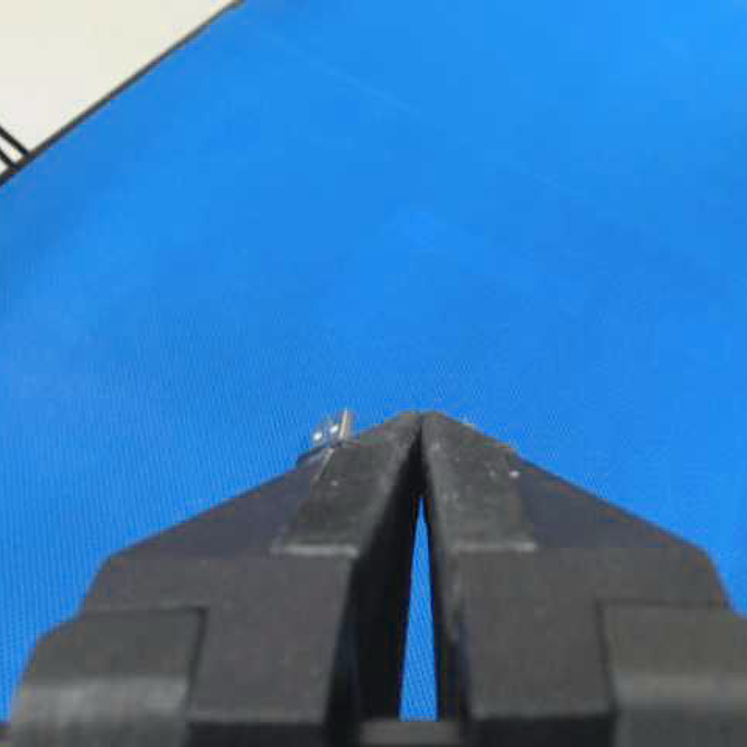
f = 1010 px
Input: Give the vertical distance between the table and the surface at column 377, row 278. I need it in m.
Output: 0.000
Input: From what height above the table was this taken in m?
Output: 0.218
